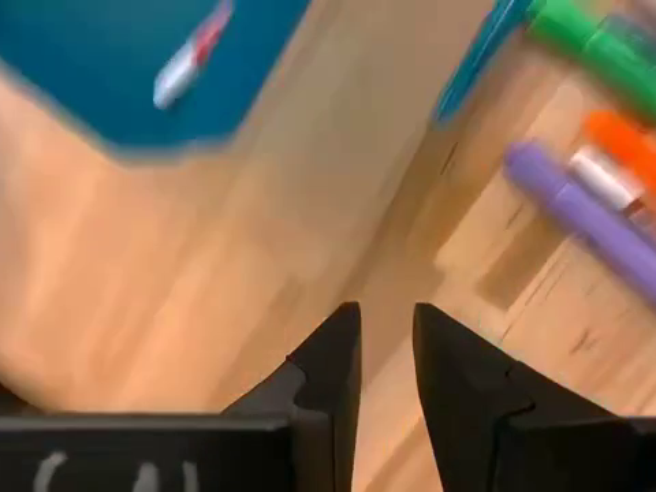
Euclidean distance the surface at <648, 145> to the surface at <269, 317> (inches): 7.8
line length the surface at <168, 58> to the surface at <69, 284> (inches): 5.8
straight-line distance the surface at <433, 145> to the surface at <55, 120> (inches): 8.2
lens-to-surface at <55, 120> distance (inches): 10.0
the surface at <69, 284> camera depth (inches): 10.7
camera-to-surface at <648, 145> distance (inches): 7.1
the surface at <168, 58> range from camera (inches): 9.0
